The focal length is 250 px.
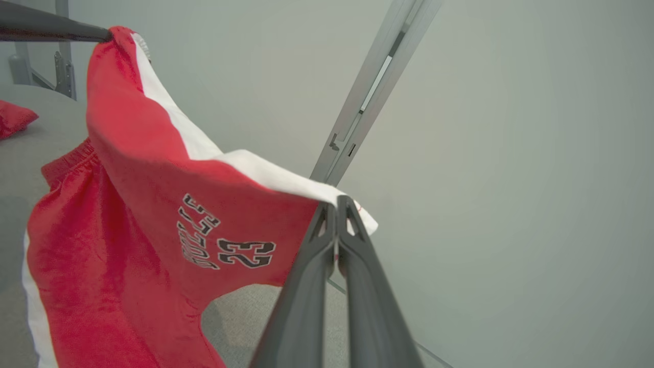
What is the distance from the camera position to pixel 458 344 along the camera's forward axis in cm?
63.6

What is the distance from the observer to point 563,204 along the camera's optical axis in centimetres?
43.9

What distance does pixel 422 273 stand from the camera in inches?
23.81

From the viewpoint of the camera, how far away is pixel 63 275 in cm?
24.2

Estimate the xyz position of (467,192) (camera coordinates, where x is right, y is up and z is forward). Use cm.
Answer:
(27.9, -2.0, 50.0)

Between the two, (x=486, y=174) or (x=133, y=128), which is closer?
(x=133, y=128)

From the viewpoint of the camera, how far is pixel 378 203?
1.917ft

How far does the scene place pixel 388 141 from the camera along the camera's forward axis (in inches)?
20.74

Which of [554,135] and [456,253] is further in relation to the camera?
[456,253]

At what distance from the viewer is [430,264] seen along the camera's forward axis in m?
0.588

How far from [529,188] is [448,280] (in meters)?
0.268

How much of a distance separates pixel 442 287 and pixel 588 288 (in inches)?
10.61

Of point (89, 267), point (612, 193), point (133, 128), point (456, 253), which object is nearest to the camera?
point (133, 128)

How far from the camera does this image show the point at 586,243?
1.453 feet

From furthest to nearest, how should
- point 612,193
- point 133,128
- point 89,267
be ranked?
point 612,193 > point 89,267 > point 133,128

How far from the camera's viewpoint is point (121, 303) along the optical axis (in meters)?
0.260

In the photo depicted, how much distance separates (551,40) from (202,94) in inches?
28.33

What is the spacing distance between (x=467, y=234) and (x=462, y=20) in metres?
0.403

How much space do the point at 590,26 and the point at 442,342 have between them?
72.1cm

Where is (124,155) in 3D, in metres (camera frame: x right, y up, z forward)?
(-0.122, 0.017, 0.148)

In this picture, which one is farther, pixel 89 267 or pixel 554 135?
pixel 554 135

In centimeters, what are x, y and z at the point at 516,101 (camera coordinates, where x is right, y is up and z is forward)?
(31.8, 13.7, 41.7)

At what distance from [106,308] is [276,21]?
546 millimetres
